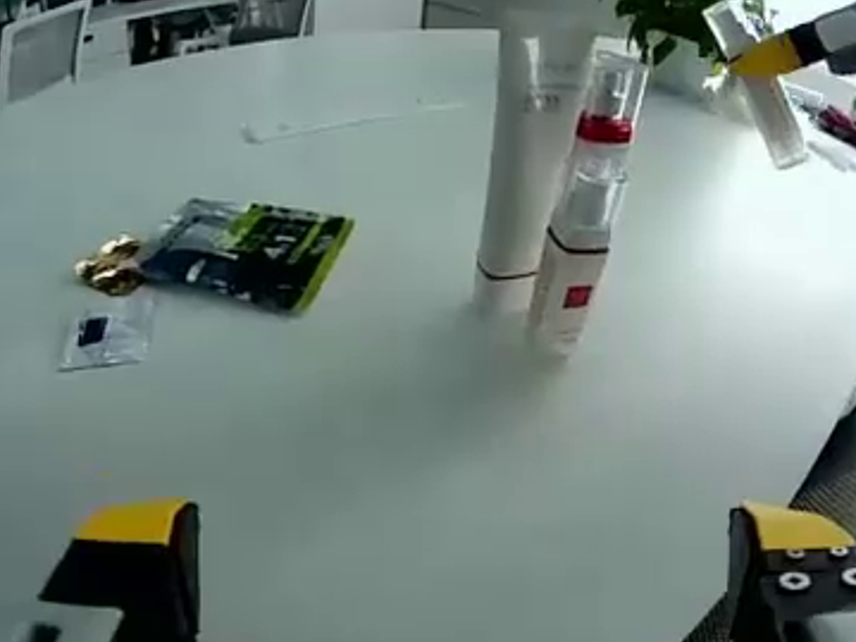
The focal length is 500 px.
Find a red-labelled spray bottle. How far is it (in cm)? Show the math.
Position in the image: (582, 206)
Opposite edges: (561, 190), (621, 205)
Apparent span = √((621 - 561)² + (205 - 190)²) = 62 px
Real span ≈ 3.1 cm
Distance = focal length · real span / apparent span = 500 · 3.1 / 62 = 25.0 cm
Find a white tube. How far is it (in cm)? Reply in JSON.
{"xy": [528, 156], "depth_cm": 25.6}
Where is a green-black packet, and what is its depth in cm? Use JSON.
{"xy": [253, 251], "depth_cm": 34.2}
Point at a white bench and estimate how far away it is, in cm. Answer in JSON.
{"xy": [342, 430], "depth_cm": 24.1}
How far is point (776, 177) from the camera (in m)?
0.644
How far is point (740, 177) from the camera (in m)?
0.608
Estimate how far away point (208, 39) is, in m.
1.908
